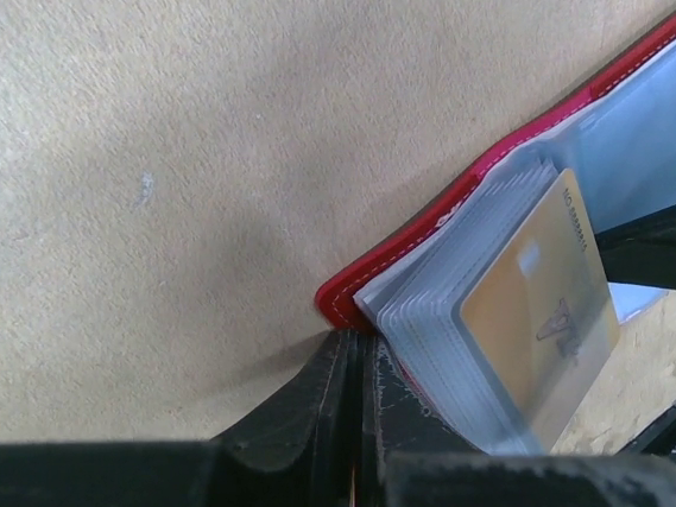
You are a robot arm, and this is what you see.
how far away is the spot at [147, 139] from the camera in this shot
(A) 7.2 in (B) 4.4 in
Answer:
B
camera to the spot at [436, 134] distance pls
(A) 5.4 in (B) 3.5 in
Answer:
A
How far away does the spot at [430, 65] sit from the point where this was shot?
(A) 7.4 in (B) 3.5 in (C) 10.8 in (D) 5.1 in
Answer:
D
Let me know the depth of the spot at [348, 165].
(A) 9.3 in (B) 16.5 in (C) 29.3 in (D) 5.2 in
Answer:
D
